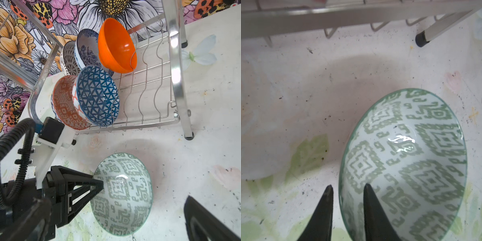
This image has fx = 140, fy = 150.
**Question:** how far the grey-green patterned bowl @ (411, 159) from gripper fingers
I need it in centimeters. Say it as you would aloud.
**Answer:** eight centimetres

